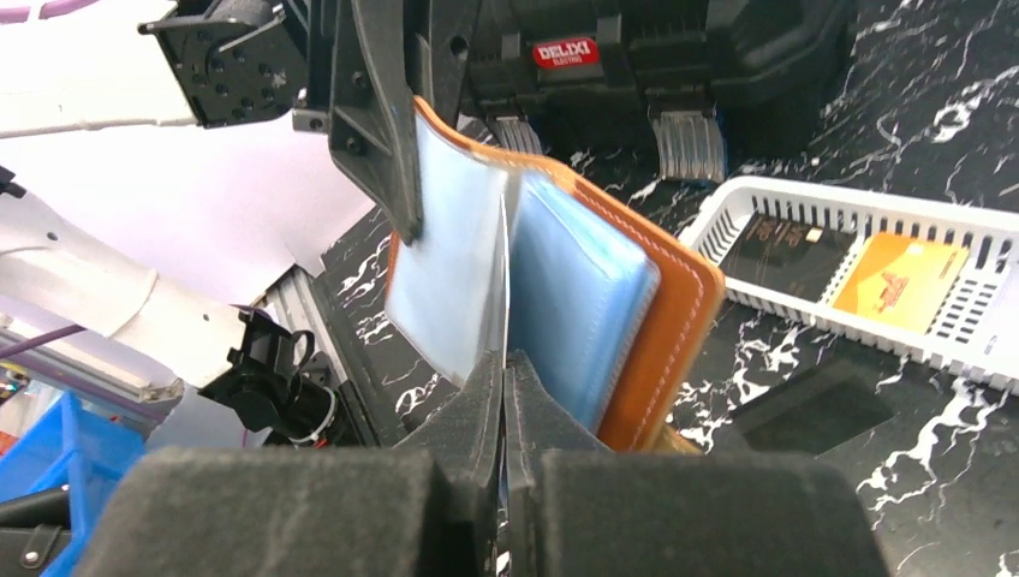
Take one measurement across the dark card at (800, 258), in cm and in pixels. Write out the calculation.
Physical size ≈ 8.0 cm
Edge pixels: (736, 239), (837, 269)
Apparent size = √((837 − 736)² + (269 − 239)²) = 105 px
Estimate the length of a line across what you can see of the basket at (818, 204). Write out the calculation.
Physical size ≈ 10.6 cm
Edge pixels: (842, 335), (885, 195)
Apparent size = √((885 − 842)² + (335 − 195)²) = 146 px
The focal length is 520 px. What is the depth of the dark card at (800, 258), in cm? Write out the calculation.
Depth = focal length × physical size ÷ apparent size = 520 × 8.0 ÷ 105 = 39.6 cm
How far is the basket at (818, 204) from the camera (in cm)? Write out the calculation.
Depth = focal length × physical size ÷ apparent size = 520 × 10.6 ÷ 146 = 37.8 cm
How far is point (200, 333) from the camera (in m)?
0.447
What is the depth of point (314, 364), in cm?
64.9
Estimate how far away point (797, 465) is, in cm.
3.3
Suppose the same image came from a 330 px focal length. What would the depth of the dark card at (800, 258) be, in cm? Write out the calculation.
Depth = focal length × physical size ÷ apparent size = 330 × 8.0 ÷ 105 = 25.1 cm
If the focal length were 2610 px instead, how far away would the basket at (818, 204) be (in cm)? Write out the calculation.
Depth = focal length × physical size ÷ apparent size = 2610 × 10.6 ÷ 146 = 189.5 cm
